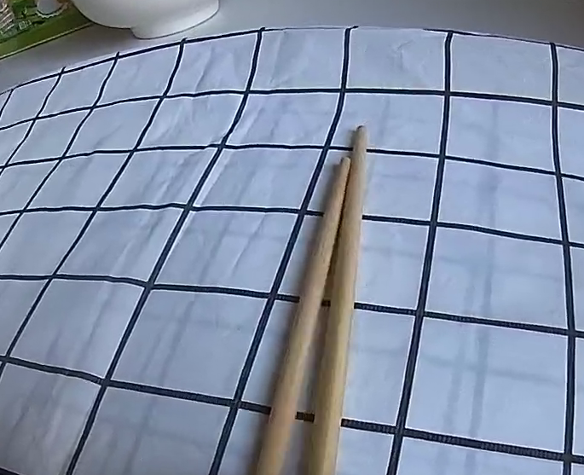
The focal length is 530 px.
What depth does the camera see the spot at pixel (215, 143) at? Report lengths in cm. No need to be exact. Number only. 24
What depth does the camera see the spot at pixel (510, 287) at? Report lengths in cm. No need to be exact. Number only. 16
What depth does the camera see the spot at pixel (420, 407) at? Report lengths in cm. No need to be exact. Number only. 13
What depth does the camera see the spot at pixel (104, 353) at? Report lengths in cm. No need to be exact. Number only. 17
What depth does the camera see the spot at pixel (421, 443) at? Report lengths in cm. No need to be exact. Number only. 13
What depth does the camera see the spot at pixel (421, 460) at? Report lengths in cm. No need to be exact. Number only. 12
